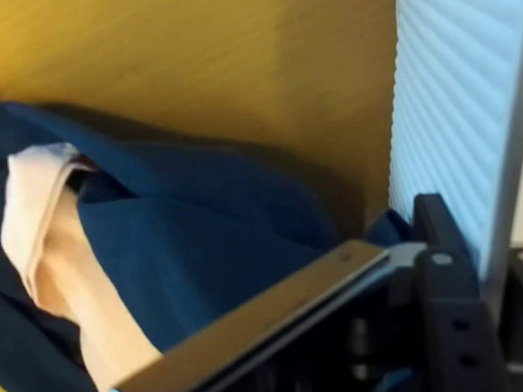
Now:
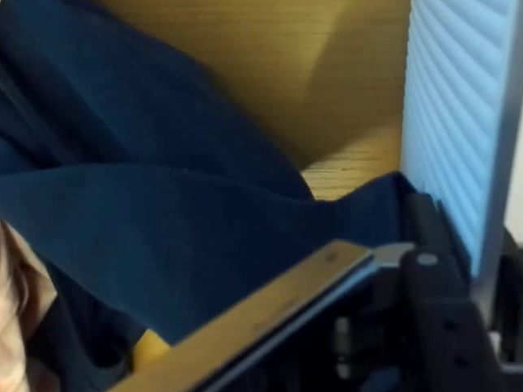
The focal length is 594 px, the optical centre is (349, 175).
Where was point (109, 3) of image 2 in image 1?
[295, 169]
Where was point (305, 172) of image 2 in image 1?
hidden
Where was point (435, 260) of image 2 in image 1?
on the gripper
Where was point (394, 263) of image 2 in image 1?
on the gripper
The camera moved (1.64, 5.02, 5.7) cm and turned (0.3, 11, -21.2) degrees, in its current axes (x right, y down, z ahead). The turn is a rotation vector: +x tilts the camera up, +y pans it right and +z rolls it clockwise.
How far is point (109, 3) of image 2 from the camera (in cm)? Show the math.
Same point in image 1: (295, 169)
Lens distortion: small
With the camera's turn undone = (295, 169) rotated by (-0.3, -11, 21.2) degrees = (185, 131)
Disparity in y = 131 - 3 = 128 px
Pixels from centre = 131 - 175 = -44 px
Depth = (focal length * move down - pixels from centre * move ahead) / disparity = (594 * 5.02 - (-44) * 5.7) / 128 = (2981.88 - (-250.8)) / 128 = 3232.68 / 128 = 25.3 cm
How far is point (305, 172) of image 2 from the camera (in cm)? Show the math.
Same point in image 1: hidden, so can't triangulate
Depth by eye ≈ 29.1 cm
